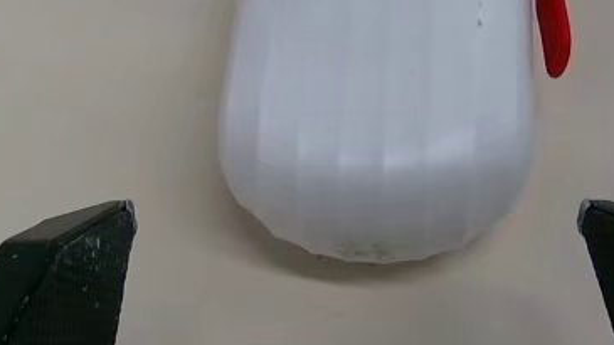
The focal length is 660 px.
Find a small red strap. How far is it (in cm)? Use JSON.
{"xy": [554, 17], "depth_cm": 14.3}
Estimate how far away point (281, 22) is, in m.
0.13
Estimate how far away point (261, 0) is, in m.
0.14
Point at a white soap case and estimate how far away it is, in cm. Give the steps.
Location: (377, 123)
Edges: (232, 43), (530, 75)
Size in pixels = √((530 - 232)² + (75 - 43)²) = 300 px
Physical size ≈ 5.9 cm
Depth = focal length × physical size / size in pixels = 660 × 5.9 / 300 = 13.0 cm
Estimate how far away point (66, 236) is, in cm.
7.8
